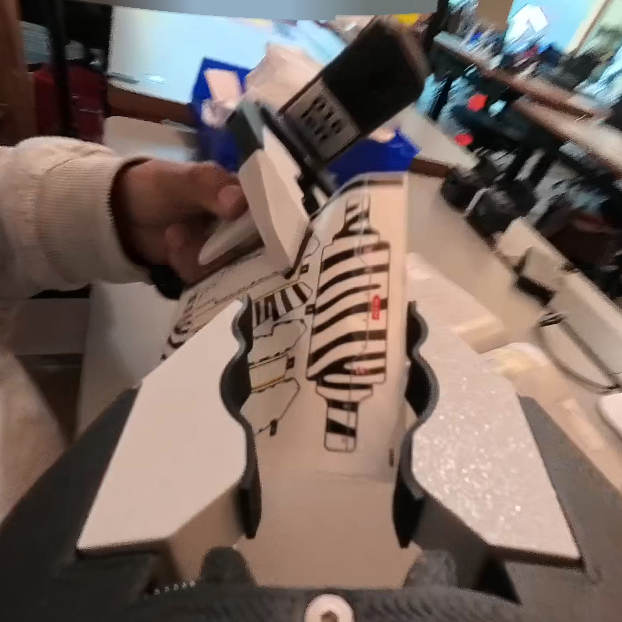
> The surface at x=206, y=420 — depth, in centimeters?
Roughly 8.3 cm
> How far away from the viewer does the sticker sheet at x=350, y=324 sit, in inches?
Roughly 4.8 in
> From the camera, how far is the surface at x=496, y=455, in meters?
Roughly 0.073 m
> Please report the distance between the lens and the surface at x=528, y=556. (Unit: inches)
Roughly 2.2 in
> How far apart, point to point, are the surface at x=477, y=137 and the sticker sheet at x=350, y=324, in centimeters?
Roughly 322.9 cm
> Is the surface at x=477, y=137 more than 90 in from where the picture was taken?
Yes
